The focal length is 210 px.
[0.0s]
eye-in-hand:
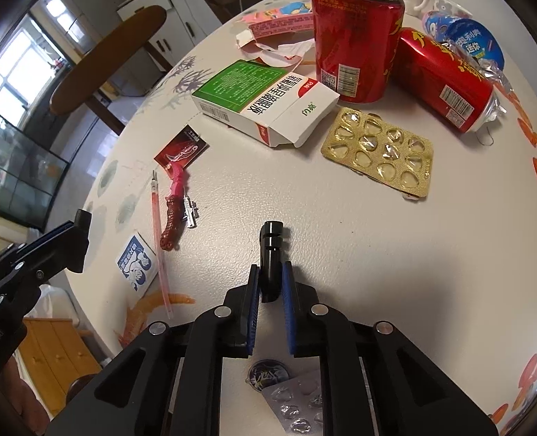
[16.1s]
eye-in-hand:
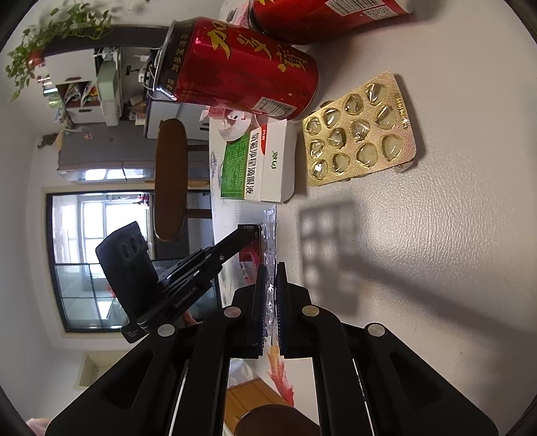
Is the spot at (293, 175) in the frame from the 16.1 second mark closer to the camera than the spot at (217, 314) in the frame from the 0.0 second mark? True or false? False
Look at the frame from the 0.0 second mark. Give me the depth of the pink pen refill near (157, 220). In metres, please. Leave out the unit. 0.158
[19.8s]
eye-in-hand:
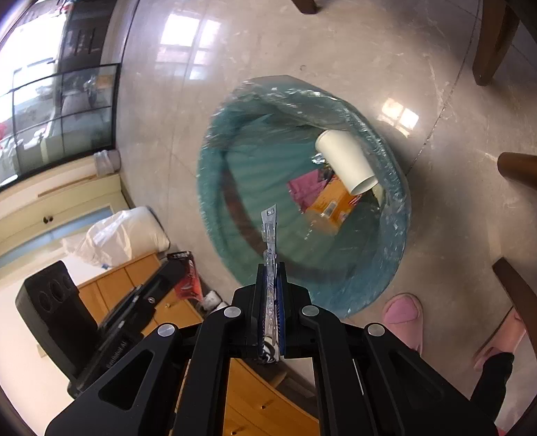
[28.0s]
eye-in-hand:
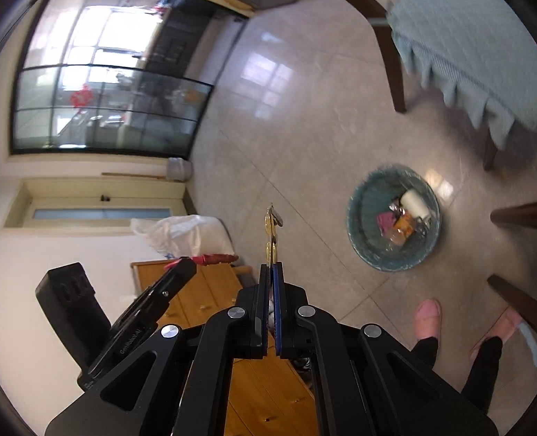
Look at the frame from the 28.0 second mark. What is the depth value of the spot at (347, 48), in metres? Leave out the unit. 0.720
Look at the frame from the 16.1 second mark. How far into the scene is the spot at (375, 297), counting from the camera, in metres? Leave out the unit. 0.109
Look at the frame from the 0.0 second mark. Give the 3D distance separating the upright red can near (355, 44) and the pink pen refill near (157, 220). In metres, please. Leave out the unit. 0.197
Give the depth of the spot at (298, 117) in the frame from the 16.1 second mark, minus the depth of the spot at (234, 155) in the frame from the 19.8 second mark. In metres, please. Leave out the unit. -0.102
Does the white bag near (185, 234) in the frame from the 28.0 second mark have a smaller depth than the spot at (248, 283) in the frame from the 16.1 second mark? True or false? False
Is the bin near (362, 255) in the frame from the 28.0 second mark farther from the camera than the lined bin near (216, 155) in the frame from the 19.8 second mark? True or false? True
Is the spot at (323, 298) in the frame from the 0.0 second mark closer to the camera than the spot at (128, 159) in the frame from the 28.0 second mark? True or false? True
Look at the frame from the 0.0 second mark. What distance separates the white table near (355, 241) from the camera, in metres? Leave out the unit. 0.126
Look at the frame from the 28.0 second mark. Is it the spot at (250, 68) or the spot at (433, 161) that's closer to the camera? spot at (433, 161)
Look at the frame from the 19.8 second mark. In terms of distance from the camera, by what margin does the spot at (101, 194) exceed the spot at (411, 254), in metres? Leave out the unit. 1.312
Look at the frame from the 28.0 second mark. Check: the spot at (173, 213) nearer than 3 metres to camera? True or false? True
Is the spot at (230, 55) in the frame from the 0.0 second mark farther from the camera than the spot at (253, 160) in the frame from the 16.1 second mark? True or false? True
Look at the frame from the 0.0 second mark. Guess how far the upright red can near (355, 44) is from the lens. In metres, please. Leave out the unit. 0.093
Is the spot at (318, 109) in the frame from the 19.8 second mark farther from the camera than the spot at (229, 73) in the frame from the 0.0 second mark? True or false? False
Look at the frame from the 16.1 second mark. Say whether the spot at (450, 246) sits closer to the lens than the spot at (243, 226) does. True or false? True
